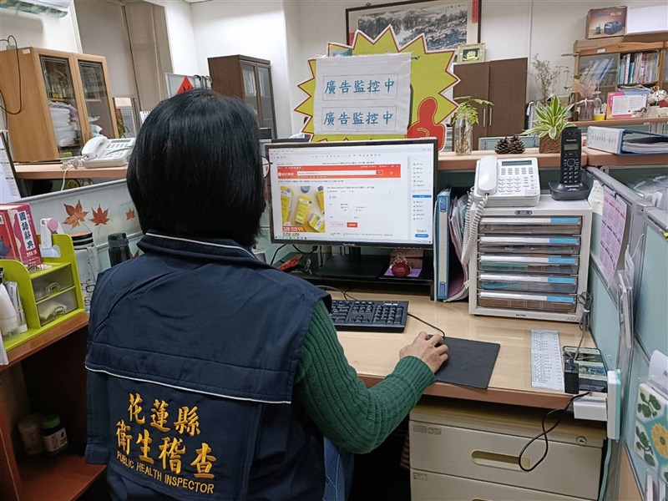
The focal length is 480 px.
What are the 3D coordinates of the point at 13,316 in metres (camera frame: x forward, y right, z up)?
(1.17, -0.79, -0.16)

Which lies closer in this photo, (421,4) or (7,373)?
(7,373)

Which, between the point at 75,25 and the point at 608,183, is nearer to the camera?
the point at 608,183

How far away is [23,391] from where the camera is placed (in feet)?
5.04

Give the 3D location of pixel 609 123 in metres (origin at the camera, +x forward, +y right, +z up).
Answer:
(4.20, 2.43, 1.12)

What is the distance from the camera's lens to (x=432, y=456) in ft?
3.72

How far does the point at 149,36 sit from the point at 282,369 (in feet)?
17.9

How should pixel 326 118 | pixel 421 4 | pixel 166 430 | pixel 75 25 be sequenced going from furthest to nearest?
pixel 421 4, pixel 75 25, pixel 326 118, pixel 166 430

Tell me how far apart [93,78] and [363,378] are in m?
4.04

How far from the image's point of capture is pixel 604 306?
1072 mm

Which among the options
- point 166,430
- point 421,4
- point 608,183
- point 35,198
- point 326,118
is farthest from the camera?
point 421,4

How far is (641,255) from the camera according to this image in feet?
2.54

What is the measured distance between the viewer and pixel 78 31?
437 cm

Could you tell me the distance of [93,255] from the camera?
1.53m

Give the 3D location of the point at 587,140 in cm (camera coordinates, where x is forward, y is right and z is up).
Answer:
(154, 81, 35)

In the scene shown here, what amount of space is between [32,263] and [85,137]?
10.0ft

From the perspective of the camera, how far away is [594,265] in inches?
46.8

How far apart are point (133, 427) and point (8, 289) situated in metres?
0.65

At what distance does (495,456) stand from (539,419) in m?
0.14

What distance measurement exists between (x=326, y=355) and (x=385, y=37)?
1.24 m

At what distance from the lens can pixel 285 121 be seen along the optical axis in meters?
5.68

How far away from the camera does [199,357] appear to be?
0.73 m

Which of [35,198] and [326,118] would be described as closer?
[35,198]
